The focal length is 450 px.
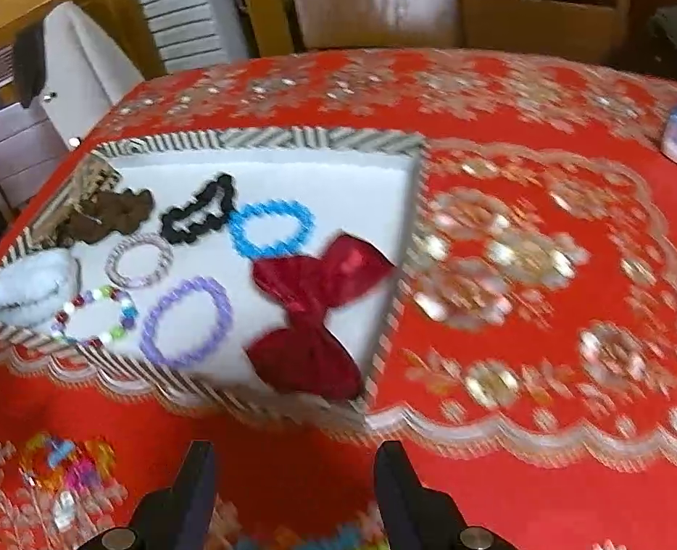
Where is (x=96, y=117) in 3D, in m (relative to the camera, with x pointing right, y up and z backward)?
(-0.488, 0.349, -0.794)

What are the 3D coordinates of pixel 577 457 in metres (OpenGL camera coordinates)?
(0.128, -0.089, -0.196)

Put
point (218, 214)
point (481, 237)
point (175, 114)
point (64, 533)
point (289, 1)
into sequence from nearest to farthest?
point (64, 533), point (481, 237), point (218, 214), point (175, 114), point (289, 1)

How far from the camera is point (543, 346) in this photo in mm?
242

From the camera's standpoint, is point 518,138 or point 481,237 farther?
point 518,138

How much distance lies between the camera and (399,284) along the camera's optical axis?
24.7cm

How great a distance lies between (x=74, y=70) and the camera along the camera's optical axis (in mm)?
726

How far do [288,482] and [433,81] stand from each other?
0.449 meters

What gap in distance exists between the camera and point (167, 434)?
229 millimetres

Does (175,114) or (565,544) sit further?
(175,114)

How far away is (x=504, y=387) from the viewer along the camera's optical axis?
0.228 metres

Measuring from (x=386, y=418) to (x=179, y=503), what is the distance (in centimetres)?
15.6

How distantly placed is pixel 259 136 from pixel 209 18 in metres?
0.833

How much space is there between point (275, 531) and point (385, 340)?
108mm

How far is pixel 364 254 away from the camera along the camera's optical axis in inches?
10.50

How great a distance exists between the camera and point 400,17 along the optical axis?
856 millimetres

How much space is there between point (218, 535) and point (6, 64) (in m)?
1.025

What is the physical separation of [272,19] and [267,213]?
2.815 feet

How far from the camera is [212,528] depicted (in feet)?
0.627

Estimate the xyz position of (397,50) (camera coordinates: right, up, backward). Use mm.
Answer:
(86, 309, -555)

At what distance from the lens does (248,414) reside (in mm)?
232

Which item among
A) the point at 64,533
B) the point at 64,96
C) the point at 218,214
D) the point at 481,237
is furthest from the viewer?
the point at 64,96

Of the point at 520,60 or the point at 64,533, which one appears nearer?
the point at 64,533
